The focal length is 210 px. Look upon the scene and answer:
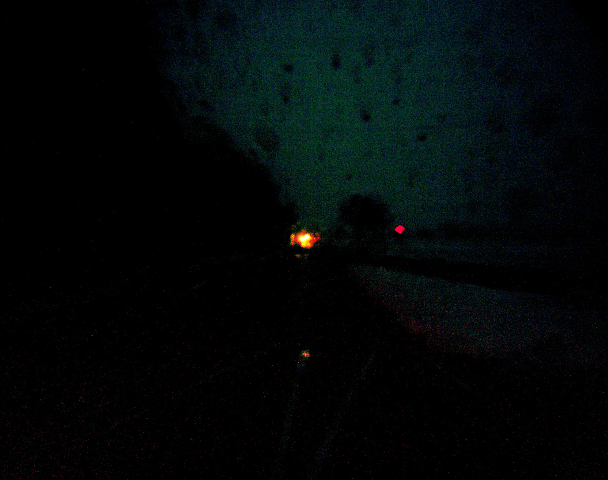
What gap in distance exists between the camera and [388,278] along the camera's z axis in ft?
25.7

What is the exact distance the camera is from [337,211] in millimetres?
46367

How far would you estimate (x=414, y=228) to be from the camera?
1840 centimetres

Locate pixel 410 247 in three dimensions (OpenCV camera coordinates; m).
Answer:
(11.07, 0.52, 22.49)

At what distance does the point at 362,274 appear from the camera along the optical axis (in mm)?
9020

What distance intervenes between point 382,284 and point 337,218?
38.6 meters

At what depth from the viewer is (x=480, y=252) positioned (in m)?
15.6

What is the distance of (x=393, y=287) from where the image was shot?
250 inches

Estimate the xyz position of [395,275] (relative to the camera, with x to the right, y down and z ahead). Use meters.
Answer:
(3.52, 1.31, 8.35)

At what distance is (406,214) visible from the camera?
18703 millimetres

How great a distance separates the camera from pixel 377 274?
8679 millimetres

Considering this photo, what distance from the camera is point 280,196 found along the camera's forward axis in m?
47.6

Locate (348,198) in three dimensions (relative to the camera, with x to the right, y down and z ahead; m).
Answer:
(8.19, -8.29, 40.05)

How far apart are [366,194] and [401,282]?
95.4 ft
